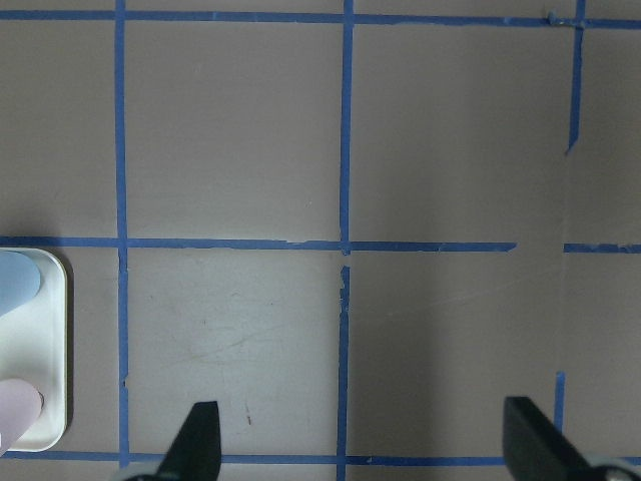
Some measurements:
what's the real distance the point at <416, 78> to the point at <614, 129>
22.0 cm
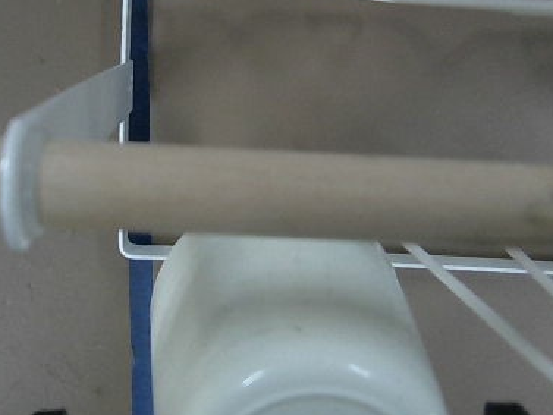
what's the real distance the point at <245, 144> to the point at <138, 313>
8.4 cm
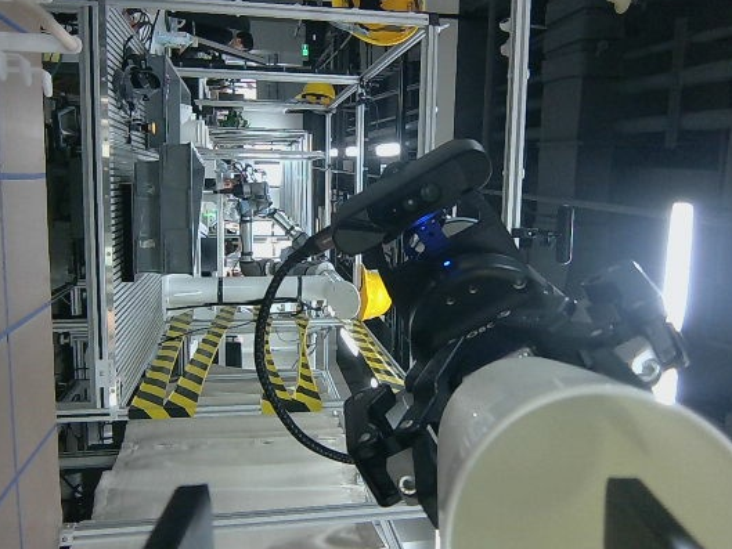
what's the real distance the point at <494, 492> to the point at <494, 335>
13.9 cm
